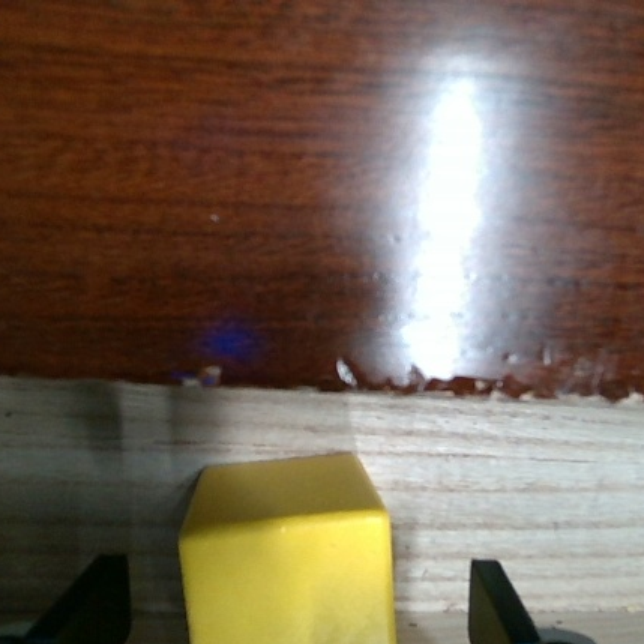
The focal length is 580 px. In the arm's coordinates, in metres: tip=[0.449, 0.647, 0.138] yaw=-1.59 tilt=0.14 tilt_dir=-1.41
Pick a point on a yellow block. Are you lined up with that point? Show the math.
Yellow block: pixel (290, 583)
Going straight down, the gripper lands at: (304, 574)
Offset right in the image ≈ -0.005 m
Offset up in the image ≈ 0.011 m
Image right, in the arm's axes = (cos(yaw), sin(yaw)) = (cos(-1.59), sin(-1.59)) = (-0.019, -1.000)
Image up, in the arm's axes = (-sin(yaw), cos(yaw)) = (1.000, -0.019)
Move = offset right × image right + offset up × image up = -0.005 × (-0.019, -1.000) + 0.011 × (1.000, -0.019) = (0.011, 0.005) m
Goal = tip + move = (0.449, 0.647) + (0.011, 0.005) = (0.460, 0.652) m
Distance to move = √(0.011² + 0.005²) = 0.012 m
Lined up (within 0.02 m)? 0.012 < 0.02, so yes
